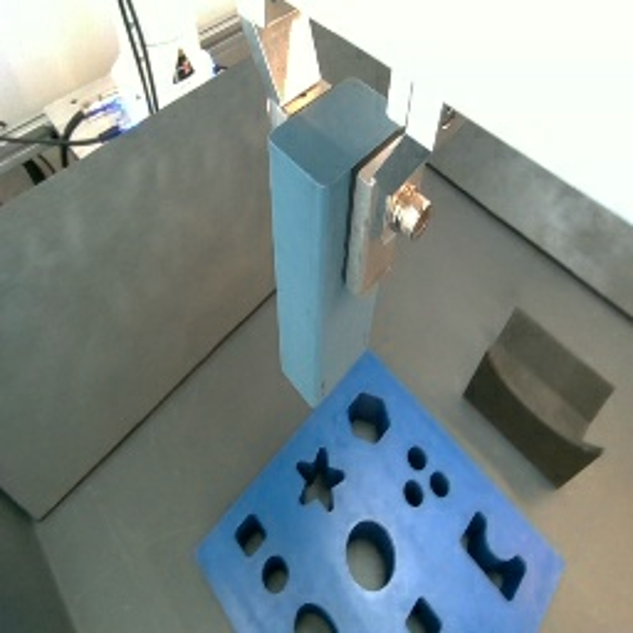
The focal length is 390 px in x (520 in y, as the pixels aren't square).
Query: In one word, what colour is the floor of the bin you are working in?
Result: Grey
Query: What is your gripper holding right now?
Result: A long blue-grey block
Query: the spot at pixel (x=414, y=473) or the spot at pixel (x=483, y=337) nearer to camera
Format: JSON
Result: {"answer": "spot at pixel (x=414, y=473)"}
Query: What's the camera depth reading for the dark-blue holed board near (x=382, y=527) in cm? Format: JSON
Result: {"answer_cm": 34.4}
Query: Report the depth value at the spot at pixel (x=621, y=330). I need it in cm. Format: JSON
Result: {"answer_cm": 50.0}
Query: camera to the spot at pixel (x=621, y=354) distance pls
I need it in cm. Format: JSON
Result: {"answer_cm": 48.3}
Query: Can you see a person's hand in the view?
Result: No, none in view
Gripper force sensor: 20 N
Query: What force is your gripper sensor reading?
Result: 20 N
